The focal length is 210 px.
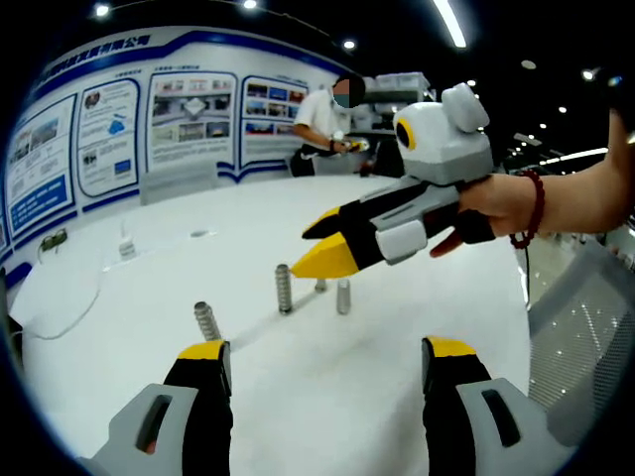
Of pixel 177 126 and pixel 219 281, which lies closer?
pixel 219 281

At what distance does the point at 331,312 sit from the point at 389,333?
2.68 inches

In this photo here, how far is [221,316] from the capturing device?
0.206 metres

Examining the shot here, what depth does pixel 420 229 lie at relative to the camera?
122 millimetres

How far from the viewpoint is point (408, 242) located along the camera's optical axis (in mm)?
128

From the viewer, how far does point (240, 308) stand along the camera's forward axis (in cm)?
22.1

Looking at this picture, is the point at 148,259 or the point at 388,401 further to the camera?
the point at 148,259

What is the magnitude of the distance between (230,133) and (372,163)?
5.655ft

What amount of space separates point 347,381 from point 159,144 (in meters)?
2.197

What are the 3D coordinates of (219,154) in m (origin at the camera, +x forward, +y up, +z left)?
(1.867, 0.926, 1.066)

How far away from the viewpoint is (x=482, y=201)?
0.123 m

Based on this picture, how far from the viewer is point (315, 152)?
4.922 ft

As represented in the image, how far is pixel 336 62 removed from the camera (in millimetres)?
2406

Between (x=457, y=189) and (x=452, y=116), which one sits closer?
(x=452, y=116)

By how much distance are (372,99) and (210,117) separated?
2.071 meters

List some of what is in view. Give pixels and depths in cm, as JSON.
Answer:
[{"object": "bare metal pin", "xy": [344, 296], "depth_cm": 24.1}]

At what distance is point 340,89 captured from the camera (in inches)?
49.38

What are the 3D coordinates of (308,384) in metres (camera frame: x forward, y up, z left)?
(0.143, -0.115, 0.011)
